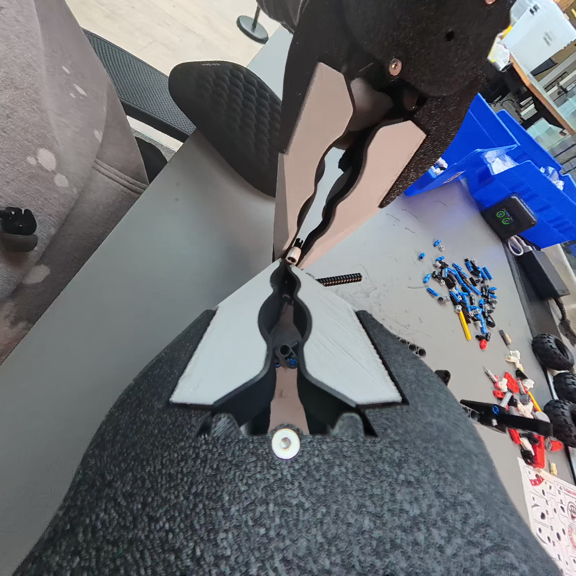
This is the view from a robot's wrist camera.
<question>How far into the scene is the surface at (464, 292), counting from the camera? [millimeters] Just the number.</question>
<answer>361</answer>
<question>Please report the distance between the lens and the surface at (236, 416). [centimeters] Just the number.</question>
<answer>6.8</answer>
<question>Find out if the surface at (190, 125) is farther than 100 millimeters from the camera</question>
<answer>yes</answer>
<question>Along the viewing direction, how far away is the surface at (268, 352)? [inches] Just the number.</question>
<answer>3.1</answer>
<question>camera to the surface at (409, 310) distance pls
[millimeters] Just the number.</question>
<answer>287</answer>
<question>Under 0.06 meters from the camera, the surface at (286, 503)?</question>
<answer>yes</answer>
